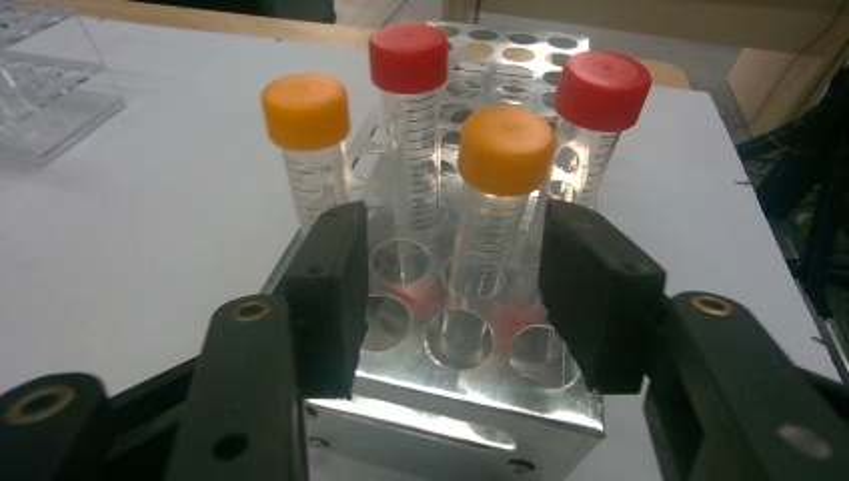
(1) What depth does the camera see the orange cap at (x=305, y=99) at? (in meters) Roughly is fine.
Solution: Looks like 0.10 meters.
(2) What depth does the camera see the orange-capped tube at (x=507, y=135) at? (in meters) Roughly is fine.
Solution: Looks like 0.09 meters.
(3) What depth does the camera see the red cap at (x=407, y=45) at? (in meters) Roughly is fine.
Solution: Looks like 0.11 meters.
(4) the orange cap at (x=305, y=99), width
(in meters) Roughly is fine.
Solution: Something like 0.02 meters.
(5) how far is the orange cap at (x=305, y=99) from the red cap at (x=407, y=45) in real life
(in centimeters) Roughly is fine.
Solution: Roughly 3 centimeters in a straight line.
